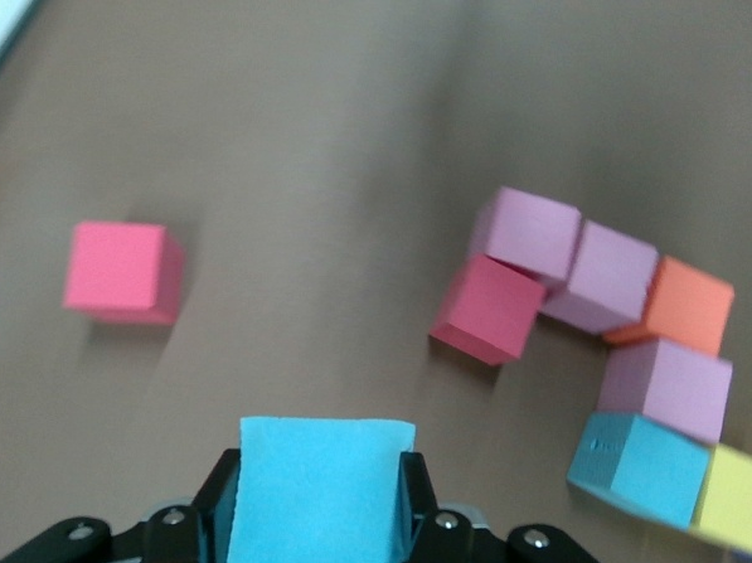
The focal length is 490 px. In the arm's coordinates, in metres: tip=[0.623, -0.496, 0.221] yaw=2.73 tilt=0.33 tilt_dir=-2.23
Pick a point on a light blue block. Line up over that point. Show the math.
Light blue block: pixel (314, 503)
Going straight down, the gripper lands at: (322, 492)
Error right in the image: about -0.002 m
Error up in the image: about 0.000 m
Image right, in the arm's axes = (cos(yaw), sin(yaw)) = (cos(2.73), sin(2.73)) = (-0.916, 0.400)
Image up, in the arm's axes = (-sin(yaw), cos(yaw)) = (-0.400, -0.916)
Move = error right * image right + error up * image up = -0.002 * (-0.916, 0.400) + 0.000 * (-0.400, -0.916) = (0.002, -0.001) m
New position = tip + move = (0.623, -0.496) + (0.002, -0.001) = (0.625, -0.497) m
Length of the move = sqrt(0.002^2 + (-0.001)^2) = 0.002 m
Lined up before moving (within 0.02 m)? 0.002 < 0.02, so yes
